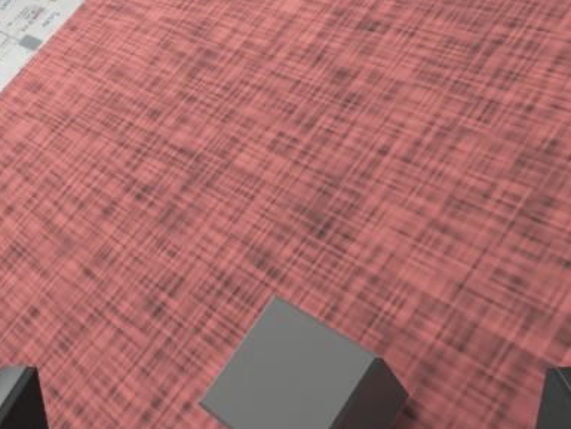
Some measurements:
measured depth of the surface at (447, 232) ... 219 millimeters
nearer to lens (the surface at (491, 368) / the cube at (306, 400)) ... the cube at (306, 400)
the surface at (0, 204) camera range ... 320 millimeters
